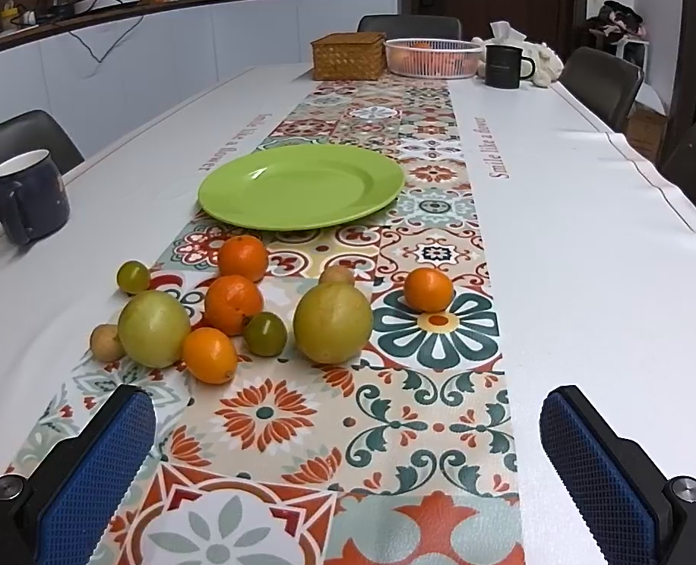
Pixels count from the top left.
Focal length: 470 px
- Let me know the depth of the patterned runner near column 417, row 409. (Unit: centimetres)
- The patterned runner near column 417, row 409 is at a depth of 25.8 cm.
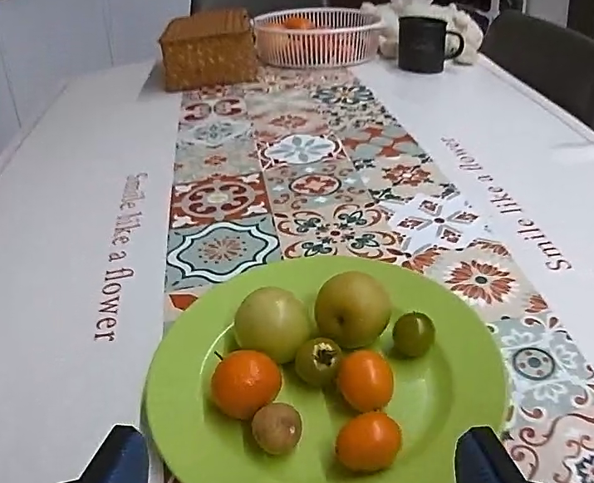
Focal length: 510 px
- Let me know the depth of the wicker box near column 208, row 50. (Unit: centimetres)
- The wicker box near column 208, row 50 is at a depth of 79.2 cm.
